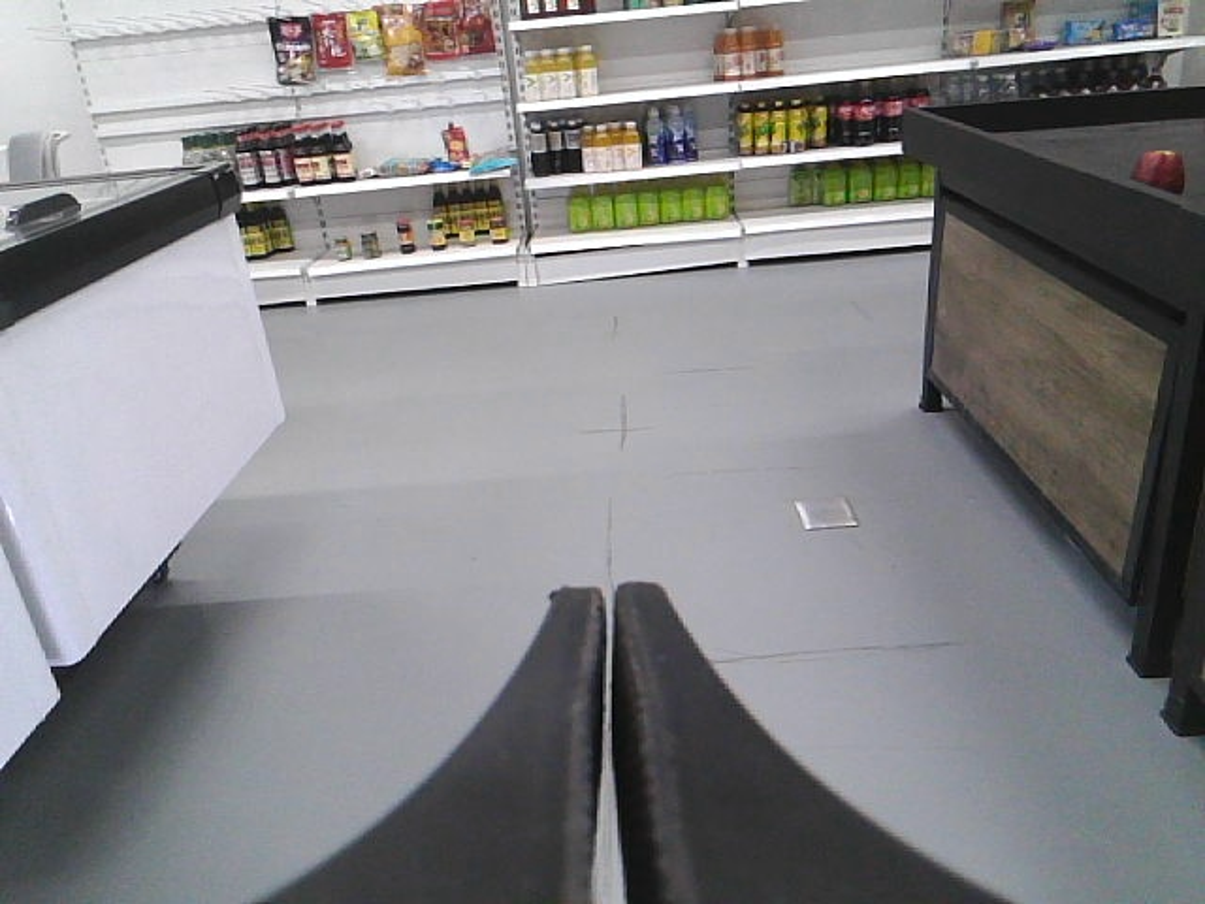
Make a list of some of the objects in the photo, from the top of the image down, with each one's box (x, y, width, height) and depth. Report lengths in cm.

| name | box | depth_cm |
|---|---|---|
| red snack bag | [311, 13, 43, 57] | 398.2 |
| white store shelf | [516, 81, 224, 34] | 380.1 |
| black wooden counter | [904, 89, 301, 587] | 162.5 |
| red apple | [1132, 151, 52, 43] | 140.6 |
| white store shelf | [525, 158, 215, 32] | 388.4 |
| green bottle | [847, 160, 27, 43] | 402.8 |
| green bottle | [821, 162, 26, 45] | 403.4 |
| green bottle | [636, 183, 25, 43] | 404.1 |
| green bottle | [614, 186, 26, 44] | 404.3 |
| green bottle | [589, 188, 27, 42] | 407.8 |
| green bottle | [569, 190, 24, 44] | 408.2 |
| white store shelf | [529, 218, 213, 38] | 396.5 |
| white store shelf | [307, 239, 211, 42] | 402.8 |
| silver square plate | [795, 497, 64, 34] | 203.2 |

